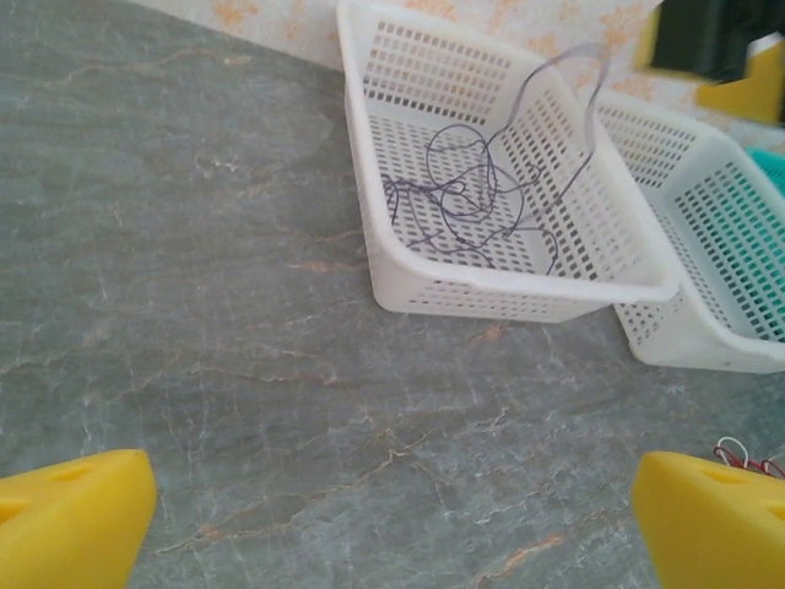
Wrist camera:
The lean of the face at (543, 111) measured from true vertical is 13°.
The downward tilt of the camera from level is 49°.
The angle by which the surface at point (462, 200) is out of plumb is 89°.
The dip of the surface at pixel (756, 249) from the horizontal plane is 78°.
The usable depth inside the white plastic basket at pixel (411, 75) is 3.9 inches.
